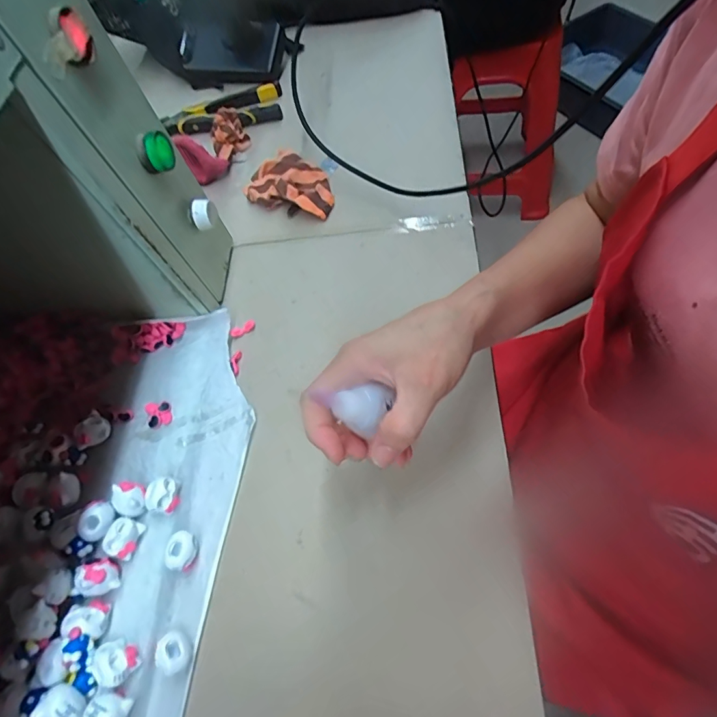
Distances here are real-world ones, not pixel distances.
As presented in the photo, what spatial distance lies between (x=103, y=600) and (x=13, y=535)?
97mm

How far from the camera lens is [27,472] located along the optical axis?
35.2cm

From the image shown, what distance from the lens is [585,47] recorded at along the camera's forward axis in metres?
1.66

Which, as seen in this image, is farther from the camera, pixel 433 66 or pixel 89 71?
pixel 433 66

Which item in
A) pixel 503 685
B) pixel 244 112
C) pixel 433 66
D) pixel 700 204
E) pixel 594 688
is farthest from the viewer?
pixel 433 66

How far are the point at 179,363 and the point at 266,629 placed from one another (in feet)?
0.73

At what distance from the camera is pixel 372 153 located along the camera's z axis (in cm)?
62.5

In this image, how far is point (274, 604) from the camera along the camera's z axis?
0.30 m

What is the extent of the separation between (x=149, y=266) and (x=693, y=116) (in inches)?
14.19

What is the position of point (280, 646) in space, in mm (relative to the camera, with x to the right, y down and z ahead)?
(-51, 189, 289)

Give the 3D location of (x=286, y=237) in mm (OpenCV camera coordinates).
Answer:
(-77, -129, 468)

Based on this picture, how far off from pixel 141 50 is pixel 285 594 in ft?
2.78

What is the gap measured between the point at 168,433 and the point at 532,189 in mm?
1250

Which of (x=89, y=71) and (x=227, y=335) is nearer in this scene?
(x=89, y=71)

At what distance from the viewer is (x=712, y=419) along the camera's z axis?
0.643 feet

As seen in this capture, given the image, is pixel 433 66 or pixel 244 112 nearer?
pixel 244 112

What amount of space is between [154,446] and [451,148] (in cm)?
61.7

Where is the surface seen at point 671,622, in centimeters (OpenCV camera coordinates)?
(21.0, 17.7, 29.6)

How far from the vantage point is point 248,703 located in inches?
10.61

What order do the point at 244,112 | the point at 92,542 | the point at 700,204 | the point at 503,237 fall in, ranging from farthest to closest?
the point at 503,237, the point at 244,112, the point at 92,542, the point at 700,204

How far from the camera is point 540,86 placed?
101.4 centimetres

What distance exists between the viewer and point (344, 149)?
59.1 centimetres

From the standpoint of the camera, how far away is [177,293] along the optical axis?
15.12 inches
